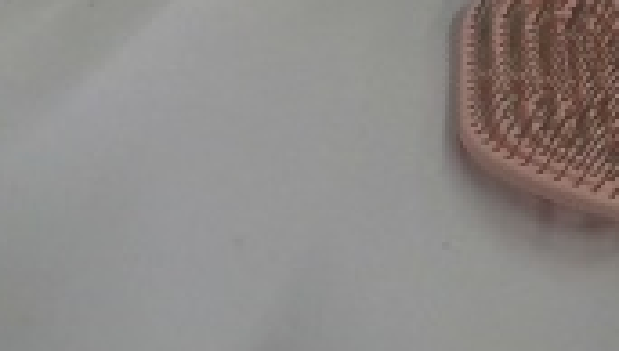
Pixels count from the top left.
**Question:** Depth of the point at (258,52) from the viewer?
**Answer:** 26.6 cm.

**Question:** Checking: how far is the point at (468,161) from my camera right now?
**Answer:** 25.7 cm.

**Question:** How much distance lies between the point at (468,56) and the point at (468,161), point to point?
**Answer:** 4.4 cm.

